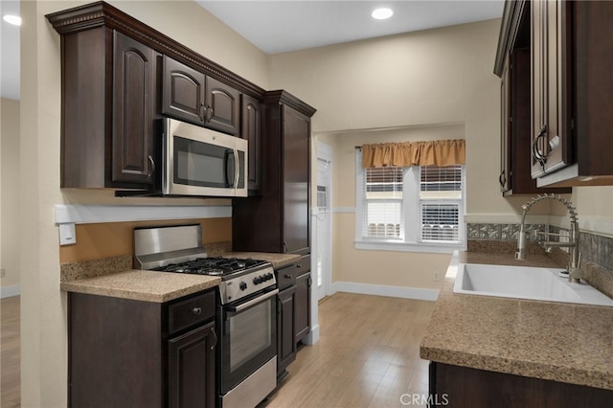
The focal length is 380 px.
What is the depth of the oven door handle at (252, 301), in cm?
230.3
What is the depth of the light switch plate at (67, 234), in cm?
197.1
